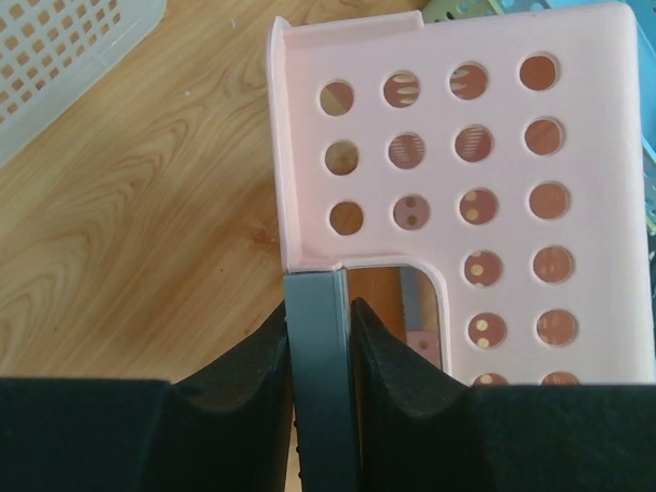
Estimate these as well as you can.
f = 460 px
Prompt: how far away is point (243,43) from the camera in this shot
Answer in inches. Number only.
Response: 13.3

Prompt: Does the camera see point (50,324) at a greater distance than point (391,193)? True or false?
Response: true

Prompt: Depth comparison between point (60,274) and point (345,470): which is farther?
Response: point (60,274)

Prompt: Answer this for the image: point (358,442) closer to the camera than point (474,344)? True or false?
Response: true

Prompt: Estimate the true distance between point (345,470) and point (50,324). Answer in inches. Number only.
Response: 9.8

